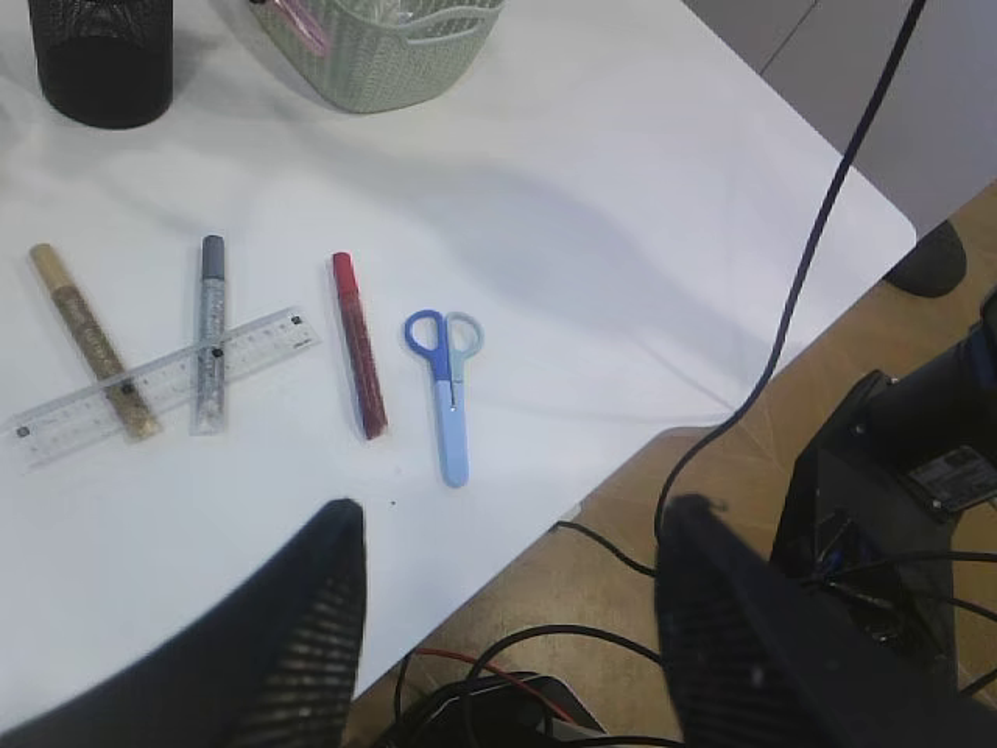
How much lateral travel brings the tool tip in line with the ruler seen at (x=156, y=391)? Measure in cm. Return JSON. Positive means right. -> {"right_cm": -18.8}
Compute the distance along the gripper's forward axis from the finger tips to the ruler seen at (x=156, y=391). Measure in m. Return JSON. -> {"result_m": 0.275}
